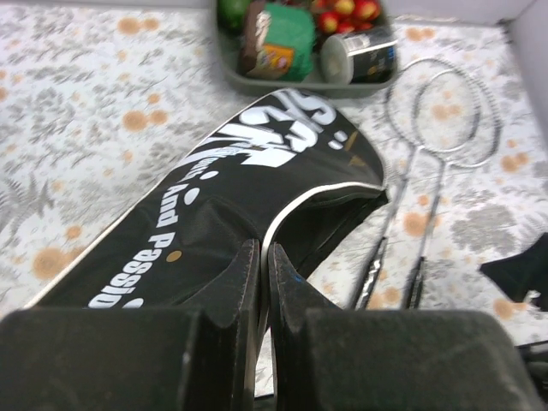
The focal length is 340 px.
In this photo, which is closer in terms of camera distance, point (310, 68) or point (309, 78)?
point (310, 68)

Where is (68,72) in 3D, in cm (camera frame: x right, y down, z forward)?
(-34.9, -23.8, 58.1)

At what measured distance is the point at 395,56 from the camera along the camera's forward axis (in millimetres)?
617

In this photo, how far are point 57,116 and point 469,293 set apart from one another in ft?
2.564

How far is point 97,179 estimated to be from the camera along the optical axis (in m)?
0.539

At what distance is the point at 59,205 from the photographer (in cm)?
51.7

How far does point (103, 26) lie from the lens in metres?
0.620

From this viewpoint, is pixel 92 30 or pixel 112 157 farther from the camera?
pixel 92 30

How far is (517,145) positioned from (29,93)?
959 mm

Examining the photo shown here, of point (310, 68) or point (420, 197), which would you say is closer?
point (310, 68)

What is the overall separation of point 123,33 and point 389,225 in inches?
23.91

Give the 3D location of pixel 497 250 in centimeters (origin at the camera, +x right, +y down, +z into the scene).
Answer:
(44.3, 8.0, 63.8)

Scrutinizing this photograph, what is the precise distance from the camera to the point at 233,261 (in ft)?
0.382

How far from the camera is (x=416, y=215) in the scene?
0.627 meters

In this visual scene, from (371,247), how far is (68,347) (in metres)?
0.599

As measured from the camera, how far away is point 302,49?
0.561 m

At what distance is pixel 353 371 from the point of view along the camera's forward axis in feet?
0.112

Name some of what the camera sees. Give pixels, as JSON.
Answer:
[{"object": "cover", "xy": [197, 223]}]
